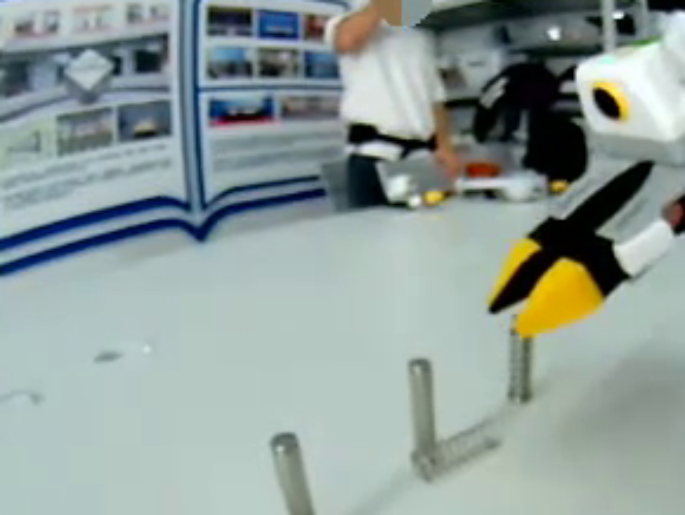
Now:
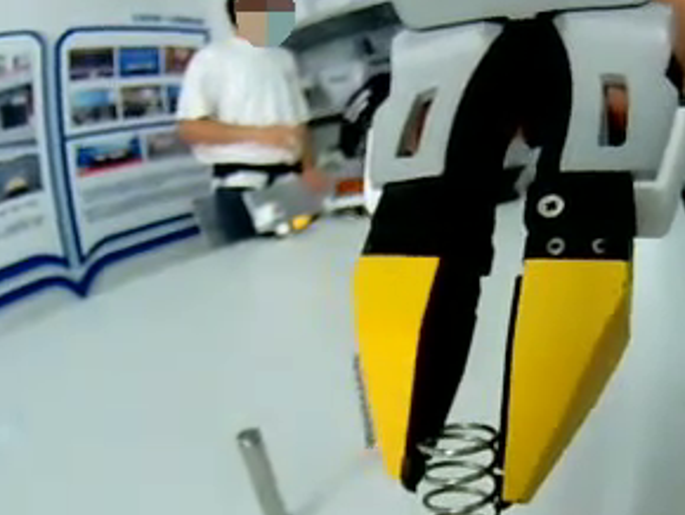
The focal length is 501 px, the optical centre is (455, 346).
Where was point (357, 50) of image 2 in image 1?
[495, 38]
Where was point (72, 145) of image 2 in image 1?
[205, 96]
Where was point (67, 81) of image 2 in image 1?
[204, 35]
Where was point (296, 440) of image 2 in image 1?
[440, 386]
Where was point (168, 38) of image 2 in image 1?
[308, 6]
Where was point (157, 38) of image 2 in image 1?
[296, 5]
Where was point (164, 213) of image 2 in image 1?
[292, 173]
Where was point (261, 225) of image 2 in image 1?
[393, 195]
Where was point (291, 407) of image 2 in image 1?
[434, 358]
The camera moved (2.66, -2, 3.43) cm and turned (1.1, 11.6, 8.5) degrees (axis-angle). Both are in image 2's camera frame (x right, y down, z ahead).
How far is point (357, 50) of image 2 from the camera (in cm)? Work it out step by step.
Same point in image 1: (495, 38)
Lens distortion: too large to triangulate
Estimated depth ≈ 289.4 cm
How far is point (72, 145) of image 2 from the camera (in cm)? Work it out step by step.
Same point in image 1: (205, 96)
Lens distortion: too large to triangulate
Estimated depth ≈ 158.7 cm
